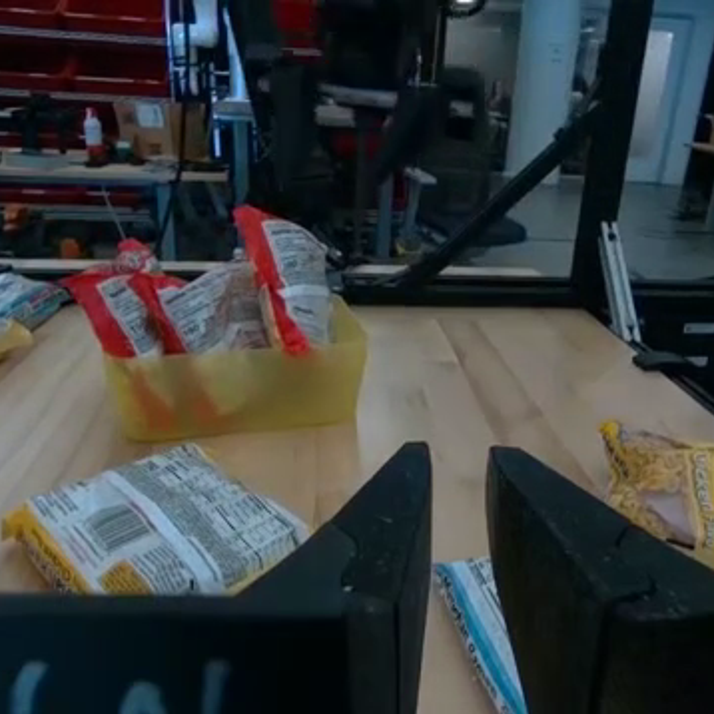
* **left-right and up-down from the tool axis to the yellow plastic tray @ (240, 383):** Left: 5.1 inches; down: 4.4 inches
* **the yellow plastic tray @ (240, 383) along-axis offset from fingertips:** 12.7 inches
